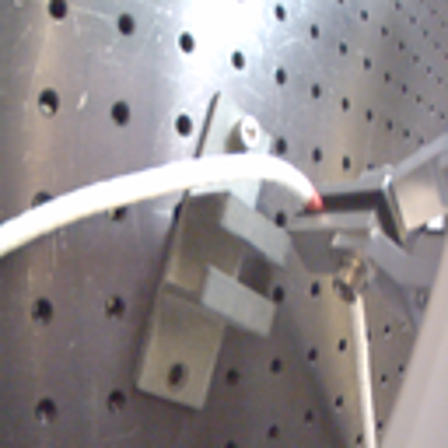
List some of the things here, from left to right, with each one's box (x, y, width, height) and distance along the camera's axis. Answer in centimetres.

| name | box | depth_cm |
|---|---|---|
| gray metal bracket | [136, 94, 154, 316] | 10.2 |
| metal screw | [238, 116, 24, 34] | 13.9 |

